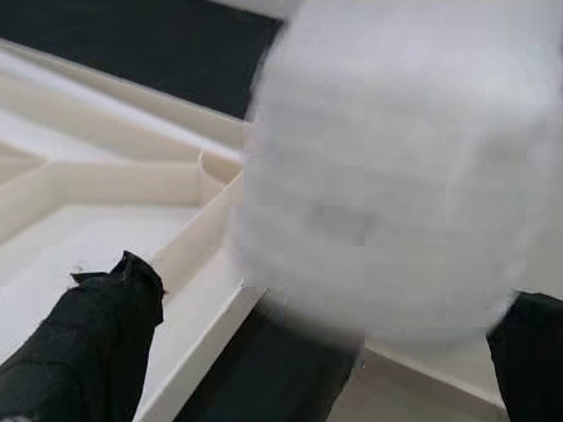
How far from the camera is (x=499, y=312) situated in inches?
3.30

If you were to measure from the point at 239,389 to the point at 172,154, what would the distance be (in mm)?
183

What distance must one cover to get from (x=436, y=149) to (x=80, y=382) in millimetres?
57

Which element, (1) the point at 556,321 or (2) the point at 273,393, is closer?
(1) the point at 556,321

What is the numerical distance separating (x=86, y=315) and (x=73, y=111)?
0.359m

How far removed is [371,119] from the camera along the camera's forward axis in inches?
2.91

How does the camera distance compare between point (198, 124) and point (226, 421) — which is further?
point (198, 124)

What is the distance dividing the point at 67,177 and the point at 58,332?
0.954 ft

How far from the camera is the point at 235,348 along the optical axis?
0.947ft

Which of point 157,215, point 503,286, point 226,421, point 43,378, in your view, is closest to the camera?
point 43,378

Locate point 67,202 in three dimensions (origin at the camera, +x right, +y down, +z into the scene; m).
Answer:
(-0.142, -0.005, 0.345)

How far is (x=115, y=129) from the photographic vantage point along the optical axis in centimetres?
39.0

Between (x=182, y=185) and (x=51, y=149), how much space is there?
0.370ft

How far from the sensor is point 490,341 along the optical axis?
90 mm

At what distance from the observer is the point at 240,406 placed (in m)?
0.256

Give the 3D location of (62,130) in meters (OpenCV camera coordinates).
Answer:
(-0.169, -0.062, 0.403)

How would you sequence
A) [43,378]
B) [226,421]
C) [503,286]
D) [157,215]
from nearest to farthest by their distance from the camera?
[43,378]
[503,286]
[226,421]
[157,215]

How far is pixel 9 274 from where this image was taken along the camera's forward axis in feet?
0.957

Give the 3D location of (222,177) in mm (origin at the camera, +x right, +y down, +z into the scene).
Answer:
(-40, -22, 355)

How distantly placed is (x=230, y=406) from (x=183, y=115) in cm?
23.2

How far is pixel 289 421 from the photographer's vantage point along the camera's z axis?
248mm

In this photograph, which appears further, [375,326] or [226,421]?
[226,421]

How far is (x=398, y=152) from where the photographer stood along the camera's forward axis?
0.240ft
